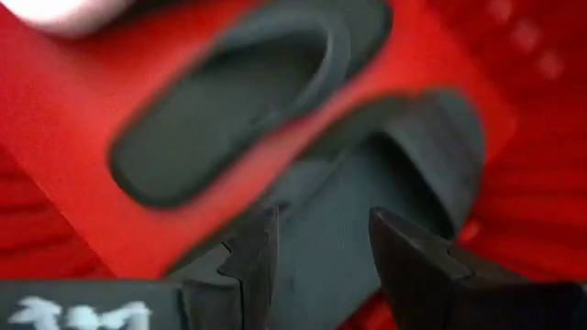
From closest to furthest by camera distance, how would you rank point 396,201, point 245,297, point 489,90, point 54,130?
point 245,297
point 396,201
point 54,130
point 489,90

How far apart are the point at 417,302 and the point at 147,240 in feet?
0.79

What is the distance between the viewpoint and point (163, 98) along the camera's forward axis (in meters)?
0.26

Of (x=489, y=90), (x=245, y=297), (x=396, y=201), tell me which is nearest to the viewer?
(x=245, y=297)

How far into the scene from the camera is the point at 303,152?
0.907ft

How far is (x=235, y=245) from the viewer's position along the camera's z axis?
0.07m

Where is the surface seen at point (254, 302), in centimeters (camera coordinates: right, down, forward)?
(-1.0, 3.2, 6.9)

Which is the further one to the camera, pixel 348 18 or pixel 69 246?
pixel 348 18

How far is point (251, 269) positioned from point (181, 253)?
219 mm

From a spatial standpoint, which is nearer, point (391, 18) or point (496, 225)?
point (496, 225)

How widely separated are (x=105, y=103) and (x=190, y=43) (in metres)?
0.09

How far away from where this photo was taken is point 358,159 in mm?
216

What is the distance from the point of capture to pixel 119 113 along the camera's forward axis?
10.42 inches

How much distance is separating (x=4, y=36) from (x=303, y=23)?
0.26m

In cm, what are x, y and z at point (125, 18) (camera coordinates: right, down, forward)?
(-15.6, -13.6, 27.0)

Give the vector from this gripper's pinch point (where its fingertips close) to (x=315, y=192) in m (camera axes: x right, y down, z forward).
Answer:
(0.004, 0.000, 0.108)

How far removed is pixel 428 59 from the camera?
1.000ft

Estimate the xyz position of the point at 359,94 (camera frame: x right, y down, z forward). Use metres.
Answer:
(0.064, -0.071, 0.292)

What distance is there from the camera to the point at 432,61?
0.30 meters

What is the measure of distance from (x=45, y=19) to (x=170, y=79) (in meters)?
0.09

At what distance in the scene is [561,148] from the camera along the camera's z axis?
9.26 inches

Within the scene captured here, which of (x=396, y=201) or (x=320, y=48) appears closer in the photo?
(x=396, y=201)

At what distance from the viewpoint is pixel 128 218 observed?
0.25m

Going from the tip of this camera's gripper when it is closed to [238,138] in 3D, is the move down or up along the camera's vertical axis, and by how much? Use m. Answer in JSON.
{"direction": "up", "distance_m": 0.043}

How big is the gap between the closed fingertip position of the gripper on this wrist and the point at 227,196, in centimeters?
17.2

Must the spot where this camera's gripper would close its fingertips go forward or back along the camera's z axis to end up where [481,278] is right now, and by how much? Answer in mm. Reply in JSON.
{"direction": "back", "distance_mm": 52}

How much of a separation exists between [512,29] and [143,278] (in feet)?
1.28
